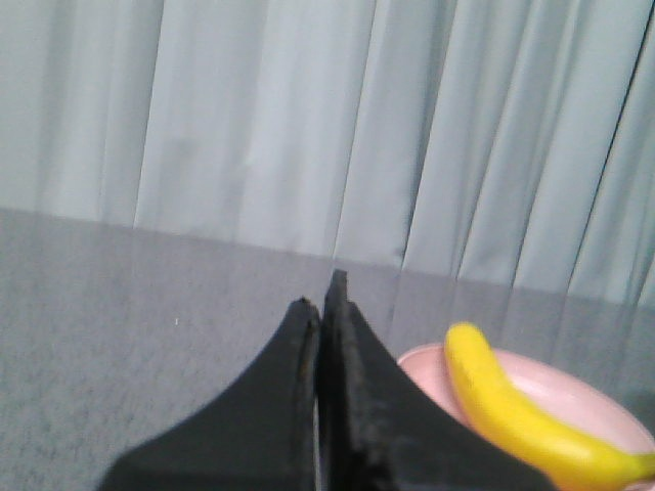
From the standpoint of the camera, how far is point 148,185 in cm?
77.9

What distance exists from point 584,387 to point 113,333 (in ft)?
1.36

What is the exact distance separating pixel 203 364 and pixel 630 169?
0.73 meters

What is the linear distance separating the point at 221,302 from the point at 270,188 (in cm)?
27.2

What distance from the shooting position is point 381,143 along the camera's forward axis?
2.539 ft

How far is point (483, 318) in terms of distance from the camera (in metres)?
0.65

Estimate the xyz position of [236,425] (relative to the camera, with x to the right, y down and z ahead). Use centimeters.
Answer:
(-1.1, 2.4, 6.1)

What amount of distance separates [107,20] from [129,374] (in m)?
0.55

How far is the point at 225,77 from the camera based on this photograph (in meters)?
0.75

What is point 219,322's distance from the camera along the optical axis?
505mm

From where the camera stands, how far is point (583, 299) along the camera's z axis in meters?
0.83

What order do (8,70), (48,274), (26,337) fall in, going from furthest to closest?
1. (8,70)
2. (48,274)
3. (26,337)

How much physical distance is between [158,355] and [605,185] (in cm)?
72.1

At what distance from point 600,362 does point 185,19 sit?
0.70 m

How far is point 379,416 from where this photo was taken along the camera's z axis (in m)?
0.07

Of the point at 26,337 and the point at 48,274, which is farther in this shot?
the point at 48,274

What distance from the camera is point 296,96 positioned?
0.76 meters

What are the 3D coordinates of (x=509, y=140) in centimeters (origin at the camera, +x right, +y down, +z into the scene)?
(28.1, -12.8, 78.4)

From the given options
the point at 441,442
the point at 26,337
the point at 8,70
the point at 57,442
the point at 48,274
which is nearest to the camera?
the point at 441,442

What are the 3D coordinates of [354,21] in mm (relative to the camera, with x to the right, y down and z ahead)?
(38, -292, 734)

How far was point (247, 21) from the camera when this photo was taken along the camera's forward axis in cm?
73.1

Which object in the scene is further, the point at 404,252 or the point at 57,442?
the point at 404,252

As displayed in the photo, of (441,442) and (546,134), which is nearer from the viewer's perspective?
(441,442)
